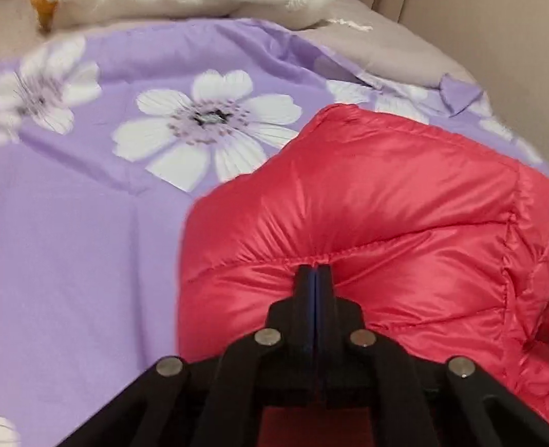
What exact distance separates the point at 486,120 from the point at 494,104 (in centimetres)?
61.8

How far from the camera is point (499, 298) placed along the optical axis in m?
0.10

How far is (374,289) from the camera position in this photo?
10.7 cm

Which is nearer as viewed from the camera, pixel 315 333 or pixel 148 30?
pixel 315 333

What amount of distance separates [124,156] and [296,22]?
381 mm

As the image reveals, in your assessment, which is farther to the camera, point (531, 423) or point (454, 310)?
point (454, 310)

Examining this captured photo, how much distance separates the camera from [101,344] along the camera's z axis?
0.590 ft

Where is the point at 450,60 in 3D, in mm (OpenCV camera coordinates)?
(394, -370, 574)

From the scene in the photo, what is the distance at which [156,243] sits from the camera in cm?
23.8

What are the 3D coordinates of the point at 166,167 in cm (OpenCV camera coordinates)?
(-10.7, -5.2, 29.5)

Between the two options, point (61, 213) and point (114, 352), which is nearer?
point (114, 352)

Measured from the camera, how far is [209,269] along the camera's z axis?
4.67 inches

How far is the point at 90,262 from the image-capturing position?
0.711 feet

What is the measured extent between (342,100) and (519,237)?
1.263 feet

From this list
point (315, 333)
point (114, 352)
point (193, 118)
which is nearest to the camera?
point (315, 333)

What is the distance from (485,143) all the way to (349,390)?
51.9 cm

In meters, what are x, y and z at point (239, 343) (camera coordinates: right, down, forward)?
(-0.010, 0.031, 0.077)

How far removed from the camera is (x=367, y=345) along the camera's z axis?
73 mm

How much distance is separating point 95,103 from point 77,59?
0.316 ft

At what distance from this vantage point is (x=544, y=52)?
2.082ft

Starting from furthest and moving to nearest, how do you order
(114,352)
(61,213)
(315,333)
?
(61,213) → (114,352) → (315,333)

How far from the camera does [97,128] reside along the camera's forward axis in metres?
0.33

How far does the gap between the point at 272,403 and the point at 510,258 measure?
109 millimetres
